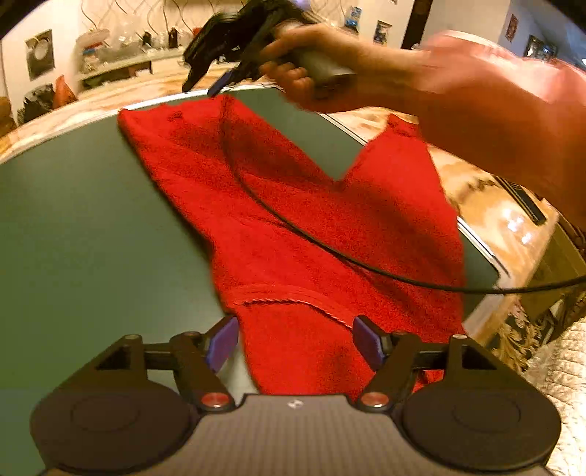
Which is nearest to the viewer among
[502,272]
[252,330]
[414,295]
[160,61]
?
[252,330]

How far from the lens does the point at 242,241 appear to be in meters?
0.217

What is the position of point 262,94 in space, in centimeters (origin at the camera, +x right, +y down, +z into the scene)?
(-7.0, -31.9, 48.0)

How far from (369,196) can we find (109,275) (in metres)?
0.273

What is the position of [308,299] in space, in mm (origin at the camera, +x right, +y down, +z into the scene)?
(8, 34, 195)

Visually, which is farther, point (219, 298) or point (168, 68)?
point (168, 68)

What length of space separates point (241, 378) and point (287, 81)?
24.6 cm

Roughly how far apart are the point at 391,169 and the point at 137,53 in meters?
2.066

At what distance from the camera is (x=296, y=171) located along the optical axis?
29.7 cm

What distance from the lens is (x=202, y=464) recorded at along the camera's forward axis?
0.120ft

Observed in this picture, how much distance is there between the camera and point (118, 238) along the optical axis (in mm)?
208

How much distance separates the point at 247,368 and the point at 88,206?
23.8cm

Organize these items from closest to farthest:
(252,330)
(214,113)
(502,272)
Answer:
(252,330) < (502,272) < (214,113)

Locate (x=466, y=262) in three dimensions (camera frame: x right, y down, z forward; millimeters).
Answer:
(189, 12, 262)

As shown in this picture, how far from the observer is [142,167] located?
27.4 centimetres

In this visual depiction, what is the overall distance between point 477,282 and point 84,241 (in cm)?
40.1

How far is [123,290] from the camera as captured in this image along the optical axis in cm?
18.0

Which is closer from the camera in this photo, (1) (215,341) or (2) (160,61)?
(1) (215,341)

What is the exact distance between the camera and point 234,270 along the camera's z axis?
7.68 inches

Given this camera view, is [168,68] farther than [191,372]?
Yes

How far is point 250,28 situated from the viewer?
207mm

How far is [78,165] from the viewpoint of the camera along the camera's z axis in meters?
0.267

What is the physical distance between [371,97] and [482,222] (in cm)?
27.6
